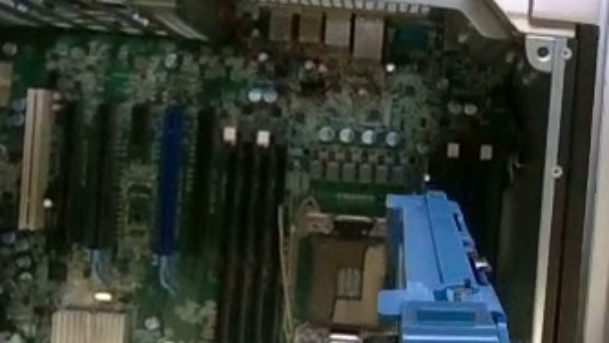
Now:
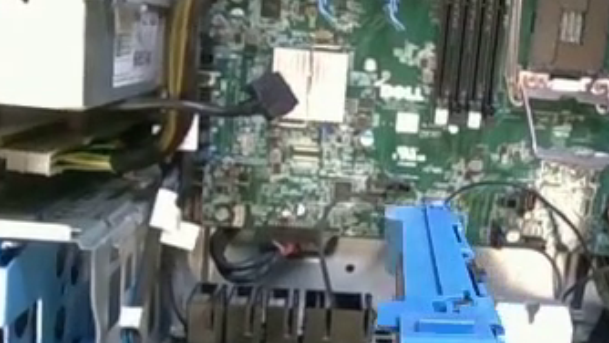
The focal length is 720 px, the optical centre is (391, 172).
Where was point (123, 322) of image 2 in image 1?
out of view
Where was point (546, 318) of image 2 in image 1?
out of view
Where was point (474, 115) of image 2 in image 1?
out of view
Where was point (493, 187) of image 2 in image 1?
out of view
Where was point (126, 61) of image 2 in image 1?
out of view
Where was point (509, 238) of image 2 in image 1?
out of view
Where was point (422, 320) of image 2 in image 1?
moved
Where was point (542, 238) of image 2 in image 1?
out of view
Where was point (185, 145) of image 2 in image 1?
out of view
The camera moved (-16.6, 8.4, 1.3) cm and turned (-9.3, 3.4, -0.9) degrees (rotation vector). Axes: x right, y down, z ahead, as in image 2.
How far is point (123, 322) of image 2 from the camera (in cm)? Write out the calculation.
Match in image 1: out of view, so can't triangulate
Estimated depth ~ 36.3 cm
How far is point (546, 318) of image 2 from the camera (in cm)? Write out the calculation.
Match in image 1: out of view, so can't triangulate
Estimated depth ~ 39.1 cm
